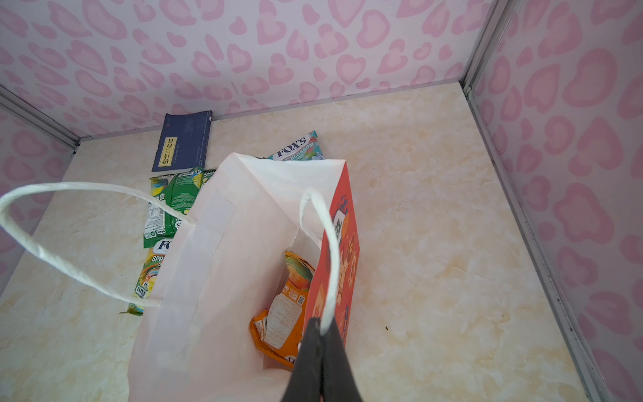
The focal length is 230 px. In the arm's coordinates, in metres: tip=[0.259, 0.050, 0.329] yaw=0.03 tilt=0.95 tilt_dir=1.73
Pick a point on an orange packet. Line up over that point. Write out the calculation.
Orange packet: pixel (283, 313)
Going straight down, the gripper lands at: (350, 325)
Offset right in the image ≈ -0.093 m
Offset up in the image ≈ 0.015 m
Image right, in the arm's axes = (cos(yaw), sin(yaw)) = (cos(0.03), sin(0.03)) = (1.000, 0.030)
Image up, in the arm's axes = (-sin(yaw), cos(yaw)) = (-0.030, 1.000)
Move = offset right × image right + offset up × image up = -0.093 × (1.000, 0.030) + 0.015 × (-0.030, 1.000) = (-0.093, 0.012) m
New position = tip + move = (0.259, 0.050) + (-0.093, 0.012) = (0.166, 0.062) m
Distance to move = √((-0.093)² + 0.012²) = 0.094 m
Already lined up (within 0.02 m)? 0.094 ≥ 0.02, so no
